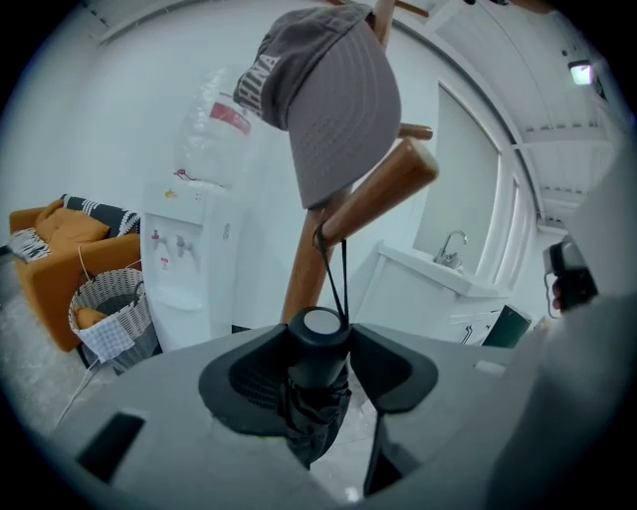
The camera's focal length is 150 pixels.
Input: What depth would a depth sensor at the camera report for the spot at (311, 347)? [cm] Return JSON.
Output: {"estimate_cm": 8.8}
Input: which of the spot at (291, 204) and the spot at (407, 221) does the camera see from farther away
Return JSON.
Output: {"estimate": "spot at (407, 221)"}
Input: Quick sanity check: the spot at (221, 306) more than 120 cm out from the camera? Return JSON.
Output: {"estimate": false}
Input: what is distance of the spot at (244, 179) to the camera
[cm] Return JSON.
Output: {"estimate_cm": 61.5}
Input: Find the distance between the spot at (266, 267) and the camera. [cm] Return JSON.
Output: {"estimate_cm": 74.1}
Input: If I'm looking through this camera, how far away is the spot at (279, 190)? [cm] Return JSON.
Output: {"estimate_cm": 66.0}
